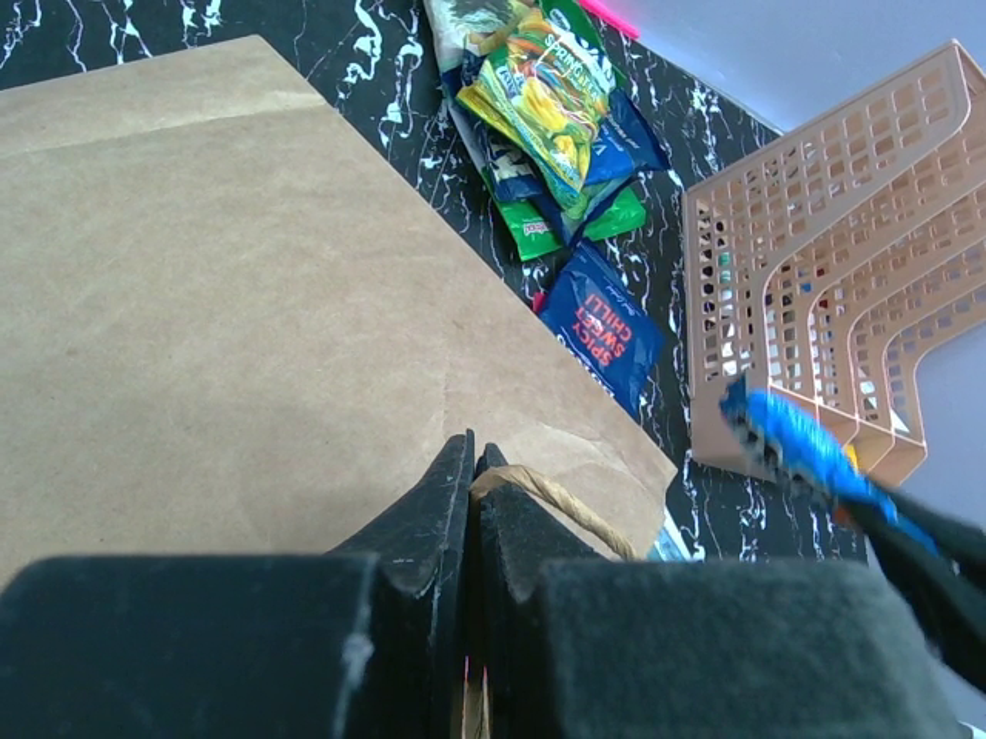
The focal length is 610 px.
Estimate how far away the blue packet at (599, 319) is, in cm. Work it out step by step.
Physical size ≈ 12.9 cm
Edges: (559, 275), (649, 373)
Size in the image = √((649 - 559)² + (373 - 275)²) = 133 px
Distance = focal length × physical size / size in the image = 610 × 12.9 / 133 = 59.2 cm
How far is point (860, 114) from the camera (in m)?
0.540
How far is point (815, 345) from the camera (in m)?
0.668
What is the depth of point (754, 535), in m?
0.635
